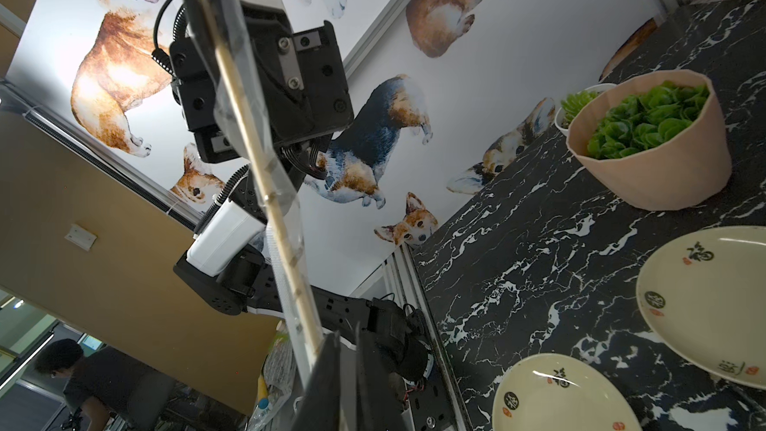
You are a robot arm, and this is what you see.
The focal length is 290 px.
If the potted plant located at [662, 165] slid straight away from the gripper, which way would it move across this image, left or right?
Right

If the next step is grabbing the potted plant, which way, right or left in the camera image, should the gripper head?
Right

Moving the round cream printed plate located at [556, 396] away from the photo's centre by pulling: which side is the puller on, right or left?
Right

